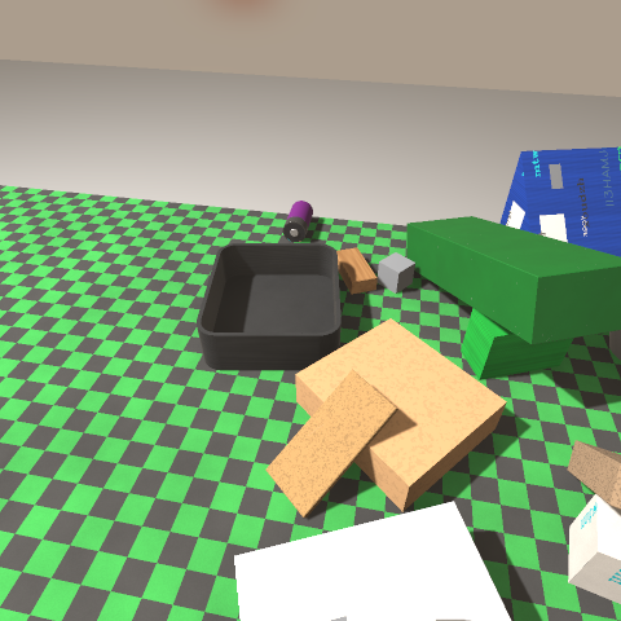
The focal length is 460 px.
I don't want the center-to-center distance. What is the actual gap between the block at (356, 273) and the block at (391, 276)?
about 5mm
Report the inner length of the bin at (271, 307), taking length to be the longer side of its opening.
about 121mm
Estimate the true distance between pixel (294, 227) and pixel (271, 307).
about 118mm
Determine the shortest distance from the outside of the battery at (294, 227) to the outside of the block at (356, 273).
about 48mm
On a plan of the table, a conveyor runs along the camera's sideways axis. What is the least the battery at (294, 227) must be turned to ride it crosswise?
about 10°
